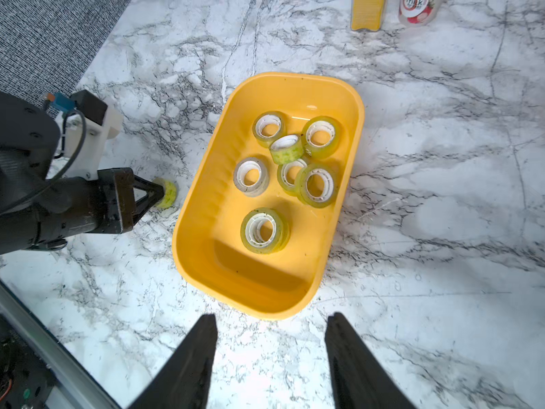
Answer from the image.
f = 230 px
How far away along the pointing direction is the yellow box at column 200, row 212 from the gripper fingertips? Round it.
18 centimeters
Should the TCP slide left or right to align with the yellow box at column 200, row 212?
Left
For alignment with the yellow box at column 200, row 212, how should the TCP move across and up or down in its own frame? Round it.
Left: 9 centimeters, then down: 5 centimeters
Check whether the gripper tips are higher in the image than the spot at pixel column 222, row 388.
Yes
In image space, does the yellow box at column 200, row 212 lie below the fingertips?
No
